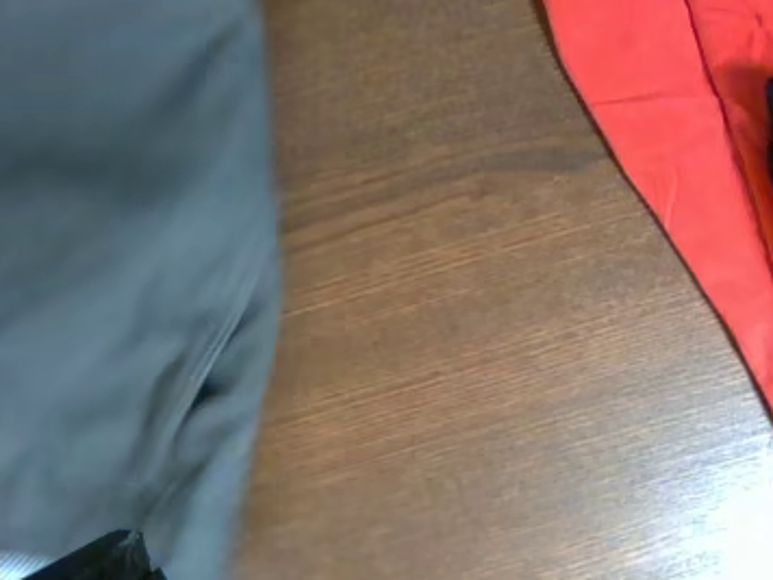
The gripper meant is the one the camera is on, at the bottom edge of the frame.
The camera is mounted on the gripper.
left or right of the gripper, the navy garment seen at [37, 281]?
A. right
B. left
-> B
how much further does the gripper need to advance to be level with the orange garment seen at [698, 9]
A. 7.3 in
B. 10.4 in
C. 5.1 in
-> B
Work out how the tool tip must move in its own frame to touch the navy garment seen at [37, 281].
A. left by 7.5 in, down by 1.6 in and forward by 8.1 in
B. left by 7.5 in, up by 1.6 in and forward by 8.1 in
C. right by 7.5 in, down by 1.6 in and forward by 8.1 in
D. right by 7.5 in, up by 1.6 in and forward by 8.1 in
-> A
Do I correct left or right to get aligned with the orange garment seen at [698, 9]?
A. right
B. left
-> A
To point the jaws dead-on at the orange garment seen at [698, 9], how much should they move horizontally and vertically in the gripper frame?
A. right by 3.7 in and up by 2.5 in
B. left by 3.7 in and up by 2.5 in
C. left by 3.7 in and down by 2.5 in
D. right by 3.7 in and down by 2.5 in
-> A
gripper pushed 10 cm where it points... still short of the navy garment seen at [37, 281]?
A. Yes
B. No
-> A
